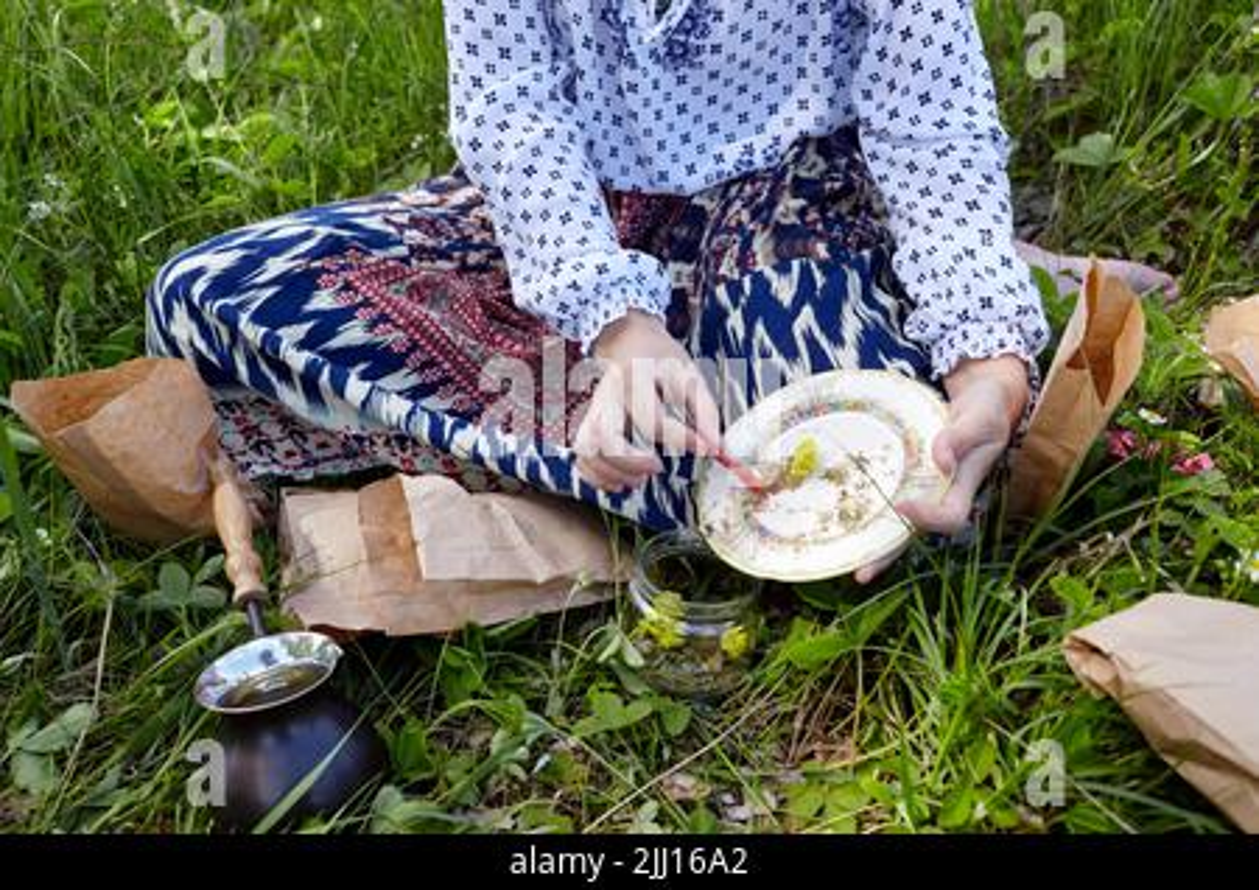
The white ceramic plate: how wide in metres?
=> Approx. 0.19m
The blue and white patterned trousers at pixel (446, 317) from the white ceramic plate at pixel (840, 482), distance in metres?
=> Approx. 0.34m
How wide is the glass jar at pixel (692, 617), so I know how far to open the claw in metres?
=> Approx. 0.09m
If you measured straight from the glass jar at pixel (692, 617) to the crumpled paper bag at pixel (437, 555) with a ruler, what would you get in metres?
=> Approx. 0.18m
